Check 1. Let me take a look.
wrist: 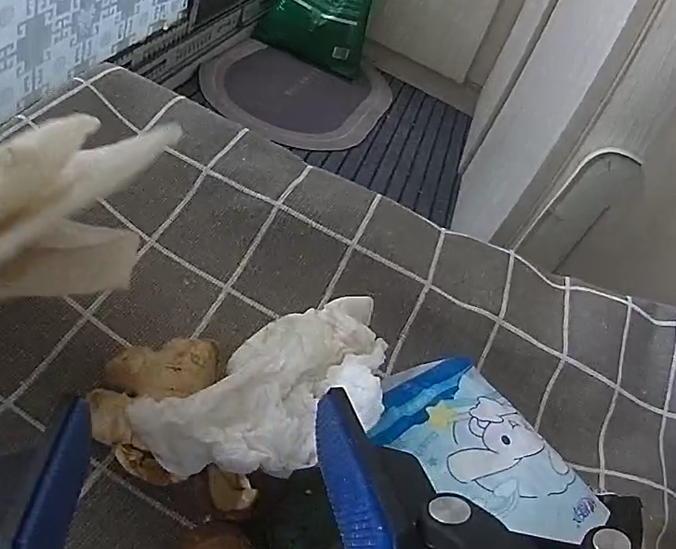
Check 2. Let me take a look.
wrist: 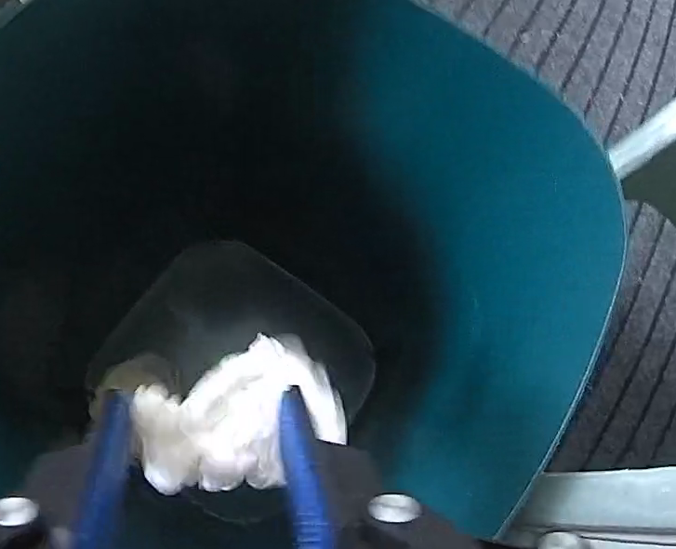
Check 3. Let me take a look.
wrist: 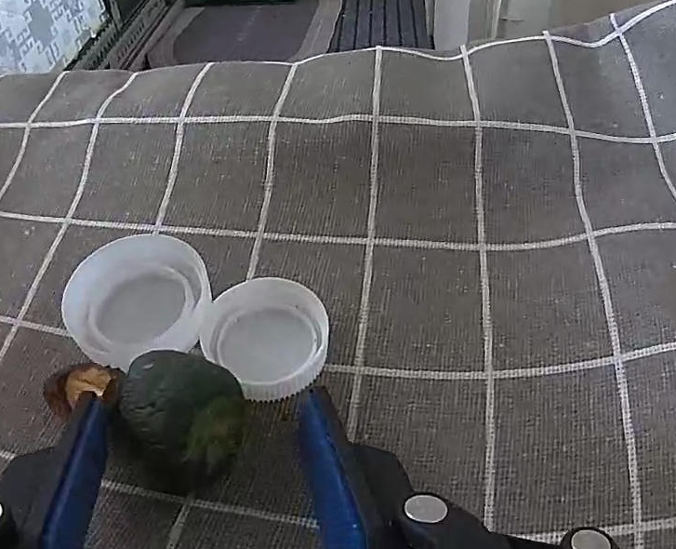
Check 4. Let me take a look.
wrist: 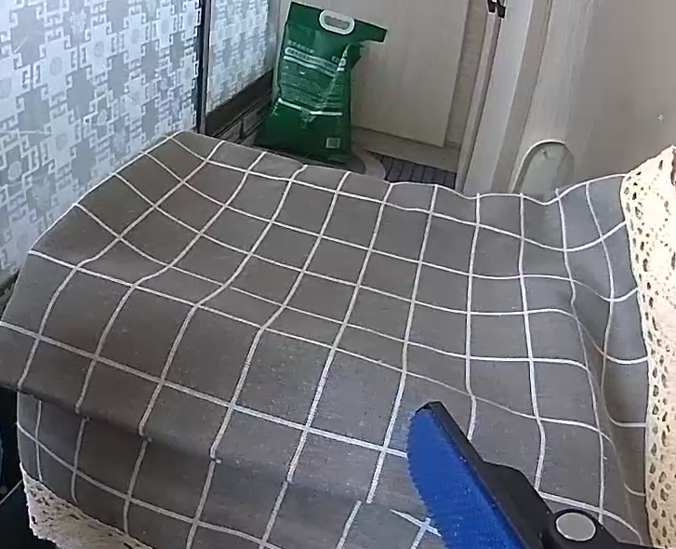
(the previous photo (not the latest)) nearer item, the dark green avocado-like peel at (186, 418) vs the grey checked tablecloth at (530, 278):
The dark green avocado-like peel
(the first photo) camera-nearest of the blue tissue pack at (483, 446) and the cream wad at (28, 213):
The cream wad
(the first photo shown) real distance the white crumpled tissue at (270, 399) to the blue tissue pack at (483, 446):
6.3 centimeters
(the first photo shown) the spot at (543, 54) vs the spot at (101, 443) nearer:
The spot at (101, 443)
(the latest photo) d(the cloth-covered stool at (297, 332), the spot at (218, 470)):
7.0 centimeters
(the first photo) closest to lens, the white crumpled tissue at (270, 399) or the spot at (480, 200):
The white crumpled tissue at (270, 399)
